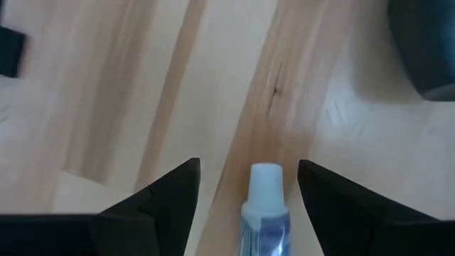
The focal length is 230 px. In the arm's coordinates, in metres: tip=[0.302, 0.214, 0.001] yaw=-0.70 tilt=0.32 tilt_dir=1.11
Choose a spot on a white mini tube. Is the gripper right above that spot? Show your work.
White mini tube: pixel (265, 206)
Going straight down, the gripper lands at: (249, 165)
Error right in the image ~ 0.007 m
Error up in the image ~ -0.016 m
Image right, in the arm's axes = (cos(yaw), sin(yaw)) = (cos(-0.70), sin(-0.70)) = (0.765, -0.644)
Image up, in the arm's axes = (-sin(yaw), cos(yaw)) = (0.644, 0.765)
Move = error right * image right + error up * image up = 0.007 * (0.765, -0.644) + (-0.016) * (0.644, 0.765) = (-0.005, -0.017) m
Goal = tip + move = (0.302, 0.214) + (-0.005, -0.017) = (0.297, 0.197) m
Length of the move = sqrt((-0.005)**2 + (-0.017)**2) = 0.018 m
Lined up (within 0.02 m)? 0.018 < 0.02, so yes
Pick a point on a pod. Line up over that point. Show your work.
Pod: pixel (426, 49)
Going straight down, the gripper lands at: (249, 165)
Error right in the image ~ 0.069 m
Error up in the image ~ 0.052 m
Image right, in the arm's axes = (cos(yaw), sin(yaw)) = (cos(-0.70), sin(-0.70)) = (0.765, -0.644)
Image up, in the arm's axes = (-sin(yaw), cos(yaw)) = (0.644, 0.765)
Move = error right * image right + error up * image up = 0.069 * (0.765, -0.644) + 0.052 * (0.644, 0.765) = (0.086, -0.005) m
Goal = tip + move = (0.302, 0.214) + (0.086, -0.005) = (0.388, 0.209) m
Length of the move = sqrt(0.086**2 + (-0.005)**2) = 0.086 m
Lined up to begin with (within 0.02 m)? 0.086 >= 0.02, so no
